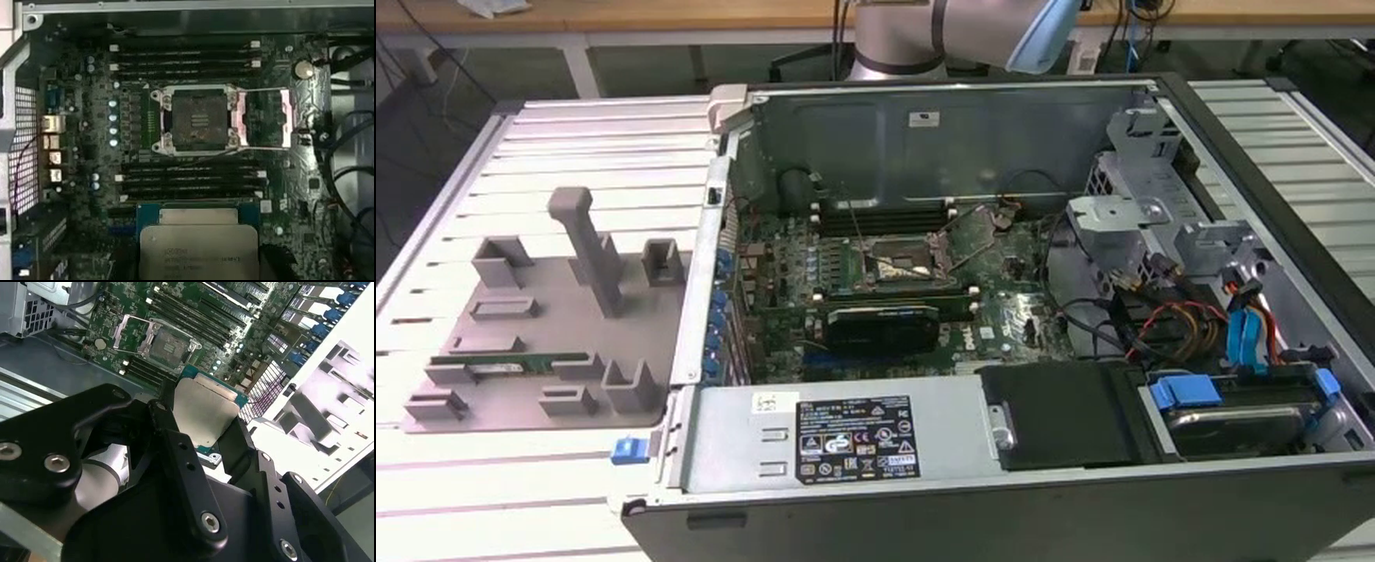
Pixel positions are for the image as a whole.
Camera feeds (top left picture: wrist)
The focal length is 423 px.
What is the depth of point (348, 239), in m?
0.462
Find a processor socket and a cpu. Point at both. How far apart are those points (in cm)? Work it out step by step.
Processor socket: pixel (197, 119), depth ≈ 45.2 cm
Cpu: pixel (199, 270), depth ≈ 15.1 cm
Difference across the image ≈ 4.5 cm
Depth difference = 45.2 − 15.1 = 30.1 cm
Straight-line distance = √(difference across the image² + depth difference²) = √(4.5² + 30.1²) = 30.4 cm
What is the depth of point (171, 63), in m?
0.455
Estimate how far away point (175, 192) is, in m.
0.451
